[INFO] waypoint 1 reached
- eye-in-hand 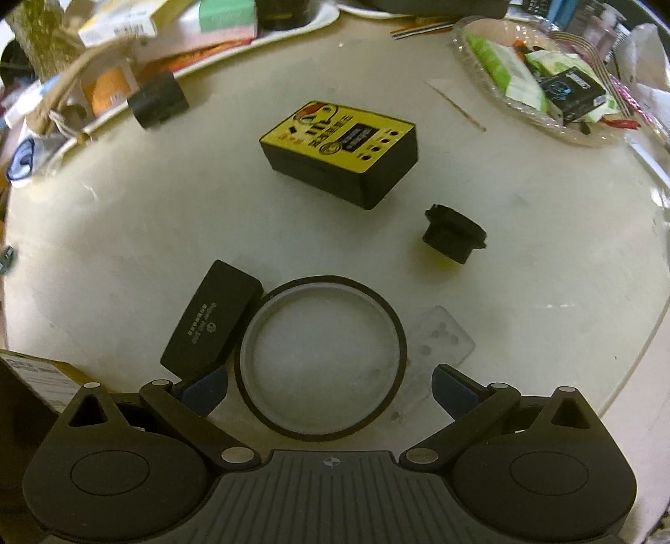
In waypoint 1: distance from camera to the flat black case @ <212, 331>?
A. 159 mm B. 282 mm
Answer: A
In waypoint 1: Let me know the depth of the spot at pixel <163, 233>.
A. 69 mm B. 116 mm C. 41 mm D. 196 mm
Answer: D
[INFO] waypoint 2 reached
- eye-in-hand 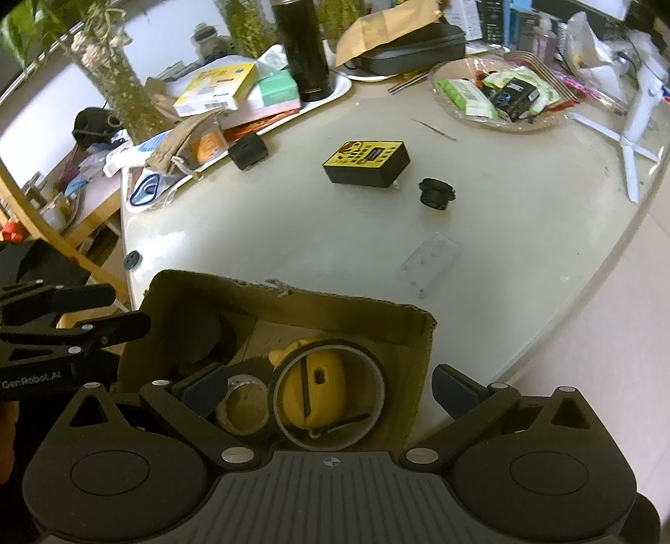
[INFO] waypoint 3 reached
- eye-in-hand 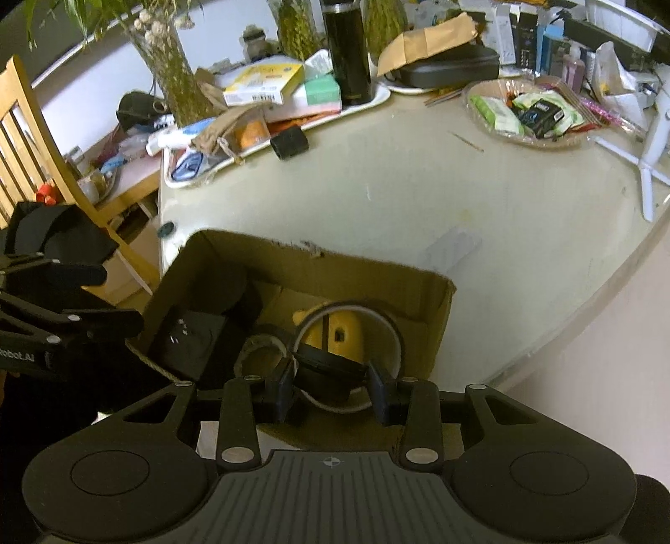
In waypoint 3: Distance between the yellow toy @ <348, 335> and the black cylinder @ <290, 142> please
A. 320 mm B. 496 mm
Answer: A
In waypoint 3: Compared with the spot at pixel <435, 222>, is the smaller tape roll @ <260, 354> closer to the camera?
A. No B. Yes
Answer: B
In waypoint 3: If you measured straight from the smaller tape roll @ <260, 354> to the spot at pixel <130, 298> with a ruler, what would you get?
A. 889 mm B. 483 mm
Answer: A
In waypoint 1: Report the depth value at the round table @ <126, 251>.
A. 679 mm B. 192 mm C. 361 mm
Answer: B
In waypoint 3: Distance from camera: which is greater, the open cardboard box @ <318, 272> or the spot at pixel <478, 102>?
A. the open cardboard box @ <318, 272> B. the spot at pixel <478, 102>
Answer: B
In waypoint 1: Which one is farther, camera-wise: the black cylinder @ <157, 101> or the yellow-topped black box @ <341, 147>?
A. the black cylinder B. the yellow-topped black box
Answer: A
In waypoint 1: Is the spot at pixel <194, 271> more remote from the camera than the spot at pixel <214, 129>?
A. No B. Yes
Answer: A
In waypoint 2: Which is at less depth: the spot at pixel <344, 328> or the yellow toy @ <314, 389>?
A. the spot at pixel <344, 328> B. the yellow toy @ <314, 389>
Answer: B
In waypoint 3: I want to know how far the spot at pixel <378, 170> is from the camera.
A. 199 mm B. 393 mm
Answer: B
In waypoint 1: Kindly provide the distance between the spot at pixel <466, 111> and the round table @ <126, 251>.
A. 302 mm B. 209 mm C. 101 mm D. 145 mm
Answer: A
